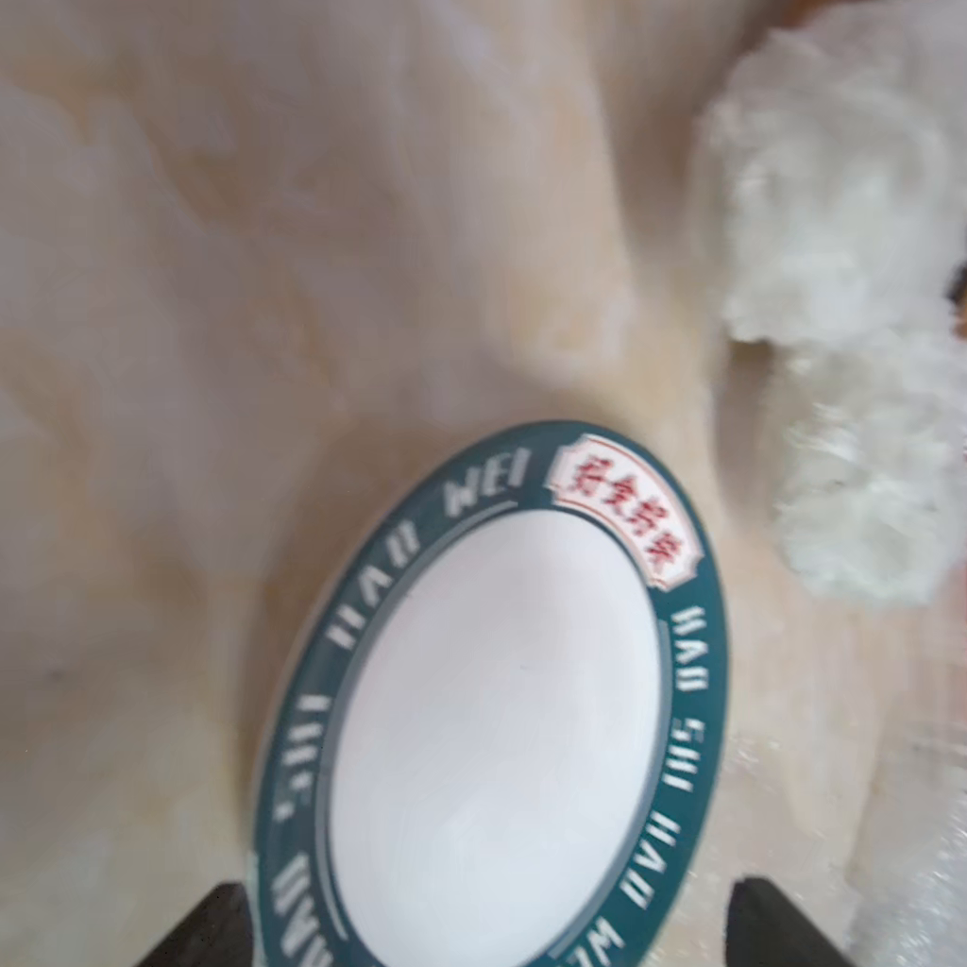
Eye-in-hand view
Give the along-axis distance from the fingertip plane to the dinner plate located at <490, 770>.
7.9 centimeters.
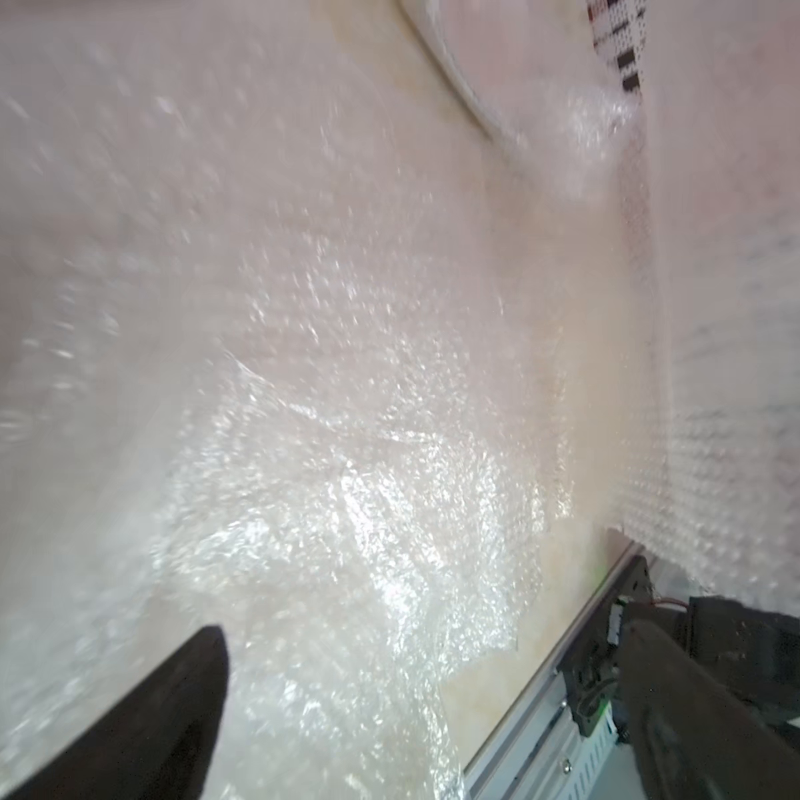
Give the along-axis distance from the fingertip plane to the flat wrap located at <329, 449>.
13.7 centimeters.
